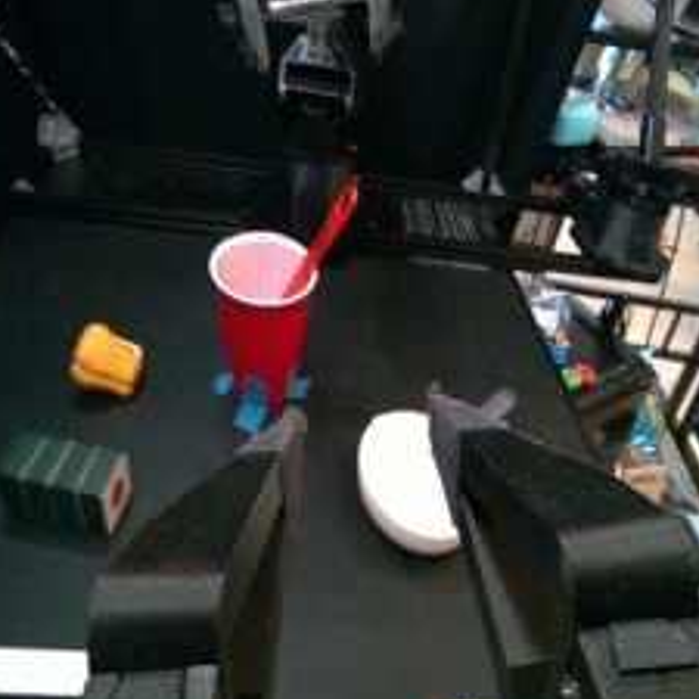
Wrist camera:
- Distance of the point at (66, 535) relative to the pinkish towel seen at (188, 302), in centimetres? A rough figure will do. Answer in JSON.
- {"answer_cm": null}
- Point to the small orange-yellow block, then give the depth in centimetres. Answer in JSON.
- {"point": [104, 358], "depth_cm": 43}
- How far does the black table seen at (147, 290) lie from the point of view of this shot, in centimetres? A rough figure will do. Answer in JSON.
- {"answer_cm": 56}
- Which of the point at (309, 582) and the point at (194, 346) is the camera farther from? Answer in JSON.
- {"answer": "point at (194, 346)"}
